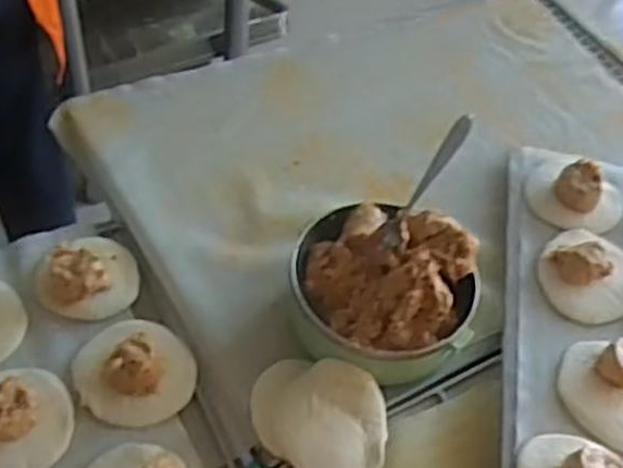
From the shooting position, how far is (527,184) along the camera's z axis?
2.588 ft

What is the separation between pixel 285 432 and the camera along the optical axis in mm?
613

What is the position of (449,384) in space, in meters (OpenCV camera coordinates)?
(0.110, 0.120, 0.670)

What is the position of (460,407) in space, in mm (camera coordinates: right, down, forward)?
(117, 136, 662)

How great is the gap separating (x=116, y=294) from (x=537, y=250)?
0.364m

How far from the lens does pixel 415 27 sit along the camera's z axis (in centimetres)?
93.1

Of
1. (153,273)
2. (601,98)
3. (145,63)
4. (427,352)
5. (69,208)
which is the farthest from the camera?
(145,63)

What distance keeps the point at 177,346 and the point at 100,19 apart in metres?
1.472

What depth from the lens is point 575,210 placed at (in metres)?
0.773

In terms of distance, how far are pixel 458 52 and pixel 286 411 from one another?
0.468 meters

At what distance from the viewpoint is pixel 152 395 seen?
632 mm

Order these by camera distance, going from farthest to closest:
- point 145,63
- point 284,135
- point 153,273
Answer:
point 145,63 > point 284,135 > point 153,273

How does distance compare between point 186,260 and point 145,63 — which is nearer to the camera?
point 186,260

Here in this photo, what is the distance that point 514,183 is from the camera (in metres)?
0.795

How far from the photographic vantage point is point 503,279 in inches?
28.40

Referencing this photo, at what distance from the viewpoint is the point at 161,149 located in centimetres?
77.8

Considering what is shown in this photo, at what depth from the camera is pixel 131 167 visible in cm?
75.2

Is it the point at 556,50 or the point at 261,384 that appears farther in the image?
the point at 556,50

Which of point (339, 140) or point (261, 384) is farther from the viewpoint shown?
point (339, 140)

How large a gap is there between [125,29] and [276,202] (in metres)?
1.383

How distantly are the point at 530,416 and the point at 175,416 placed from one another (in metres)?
0.267

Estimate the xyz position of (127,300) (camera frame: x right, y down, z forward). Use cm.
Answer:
(-15.2, 5.5, 69.6)

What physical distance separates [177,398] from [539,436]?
0.891 feet
